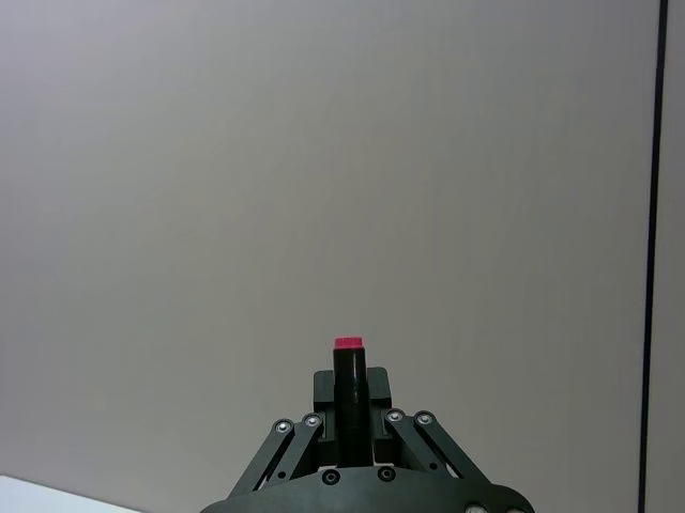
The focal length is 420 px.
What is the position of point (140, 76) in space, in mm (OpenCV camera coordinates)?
(-181, -165, 381)

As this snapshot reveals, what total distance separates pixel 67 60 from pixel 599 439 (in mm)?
566

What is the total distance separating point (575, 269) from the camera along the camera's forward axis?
28.2 centimetres

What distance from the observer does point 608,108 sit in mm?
257

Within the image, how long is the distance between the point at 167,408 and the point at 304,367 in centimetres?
18.8

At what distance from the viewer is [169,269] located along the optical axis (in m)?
0.416

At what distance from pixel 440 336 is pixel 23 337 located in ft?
1.674

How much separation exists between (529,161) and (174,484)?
49.8 centimetres

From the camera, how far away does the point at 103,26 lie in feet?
1.262

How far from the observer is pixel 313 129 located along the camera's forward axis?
331 millimetres

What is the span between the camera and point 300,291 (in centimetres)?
36.6

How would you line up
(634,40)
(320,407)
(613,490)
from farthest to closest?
(613,490), (634,40), (320,407)

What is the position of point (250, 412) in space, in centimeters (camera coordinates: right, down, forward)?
(-8.8, 15.4, 41.7)

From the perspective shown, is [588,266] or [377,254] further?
[377,254]

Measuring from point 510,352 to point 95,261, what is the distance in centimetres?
41.6

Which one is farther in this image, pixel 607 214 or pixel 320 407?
pixel 607 214

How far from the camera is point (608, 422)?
0.967ft

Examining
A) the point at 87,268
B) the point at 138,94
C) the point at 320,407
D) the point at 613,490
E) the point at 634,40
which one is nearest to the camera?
the point at 320,407

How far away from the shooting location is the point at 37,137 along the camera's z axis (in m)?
0.440

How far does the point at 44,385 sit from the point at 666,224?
65.5cm

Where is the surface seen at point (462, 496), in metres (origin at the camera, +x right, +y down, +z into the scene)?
(0.028, 0.055, 0.095)

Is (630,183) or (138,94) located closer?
(630,183)

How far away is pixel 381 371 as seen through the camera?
0.501 feet
